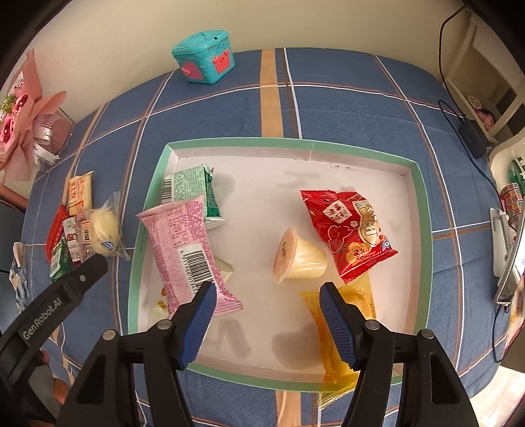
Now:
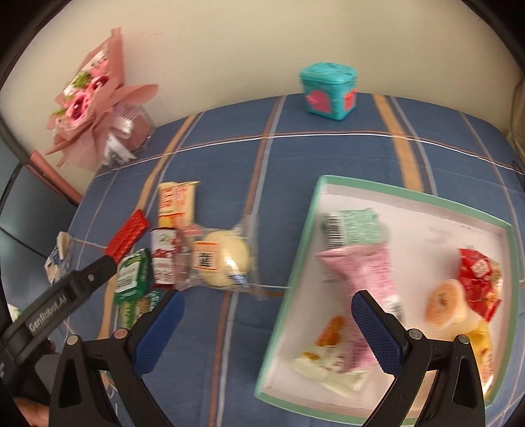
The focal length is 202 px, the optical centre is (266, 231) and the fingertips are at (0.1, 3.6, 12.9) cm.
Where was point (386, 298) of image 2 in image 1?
[179, 248]
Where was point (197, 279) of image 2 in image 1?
[91, 251]
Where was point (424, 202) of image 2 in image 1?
[272, 146]
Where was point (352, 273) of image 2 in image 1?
[151, 228]
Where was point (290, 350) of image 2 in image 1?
[149, 301]
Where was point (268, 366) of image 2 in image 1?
[136, 315]
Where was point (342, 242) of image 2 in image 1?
[171, 201]
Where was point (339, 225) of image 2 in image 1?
[171, 186]
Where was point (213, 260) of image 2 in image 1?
[89, 234]
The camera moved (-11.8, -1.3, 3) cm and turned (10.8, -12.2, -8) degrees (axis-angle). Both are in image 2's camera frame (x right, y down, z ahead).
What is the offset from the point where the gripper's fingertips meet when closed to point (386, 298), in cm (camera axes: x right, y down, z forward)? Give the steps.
Match in image 1: (179, 248)
Lens distortion: too large to triangulate
Estimated depth ≈ 11.3 cm
Right of the camera ≈ 8.1 cm
Down from the camera ≈ 4.5 cm
From the fingertips = (right, down, depth) - fingertips = (8.1, 4.5, 11.3) - (0.1, 3.6, 12.9) = (8.0, 0.9, -1.6) cm
Between the fingers? no
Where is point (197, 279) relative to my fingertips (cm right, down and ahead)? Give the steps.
Match in image 1: (91, 251)
Lens distortion: too large to triangulate
Estimated depth ≈ 20.2 cm
Right of the camera ≈ -7.3 cm
Down from the camera ≈ 5.1 cm
From the fingertips = (right, down, depth) - fingertips = (-7.3, 5.1, 20.2) - (0.1, 3.6, 12.9) = (-7.4, 1.5, 7.3) cm
Between the fingers? no
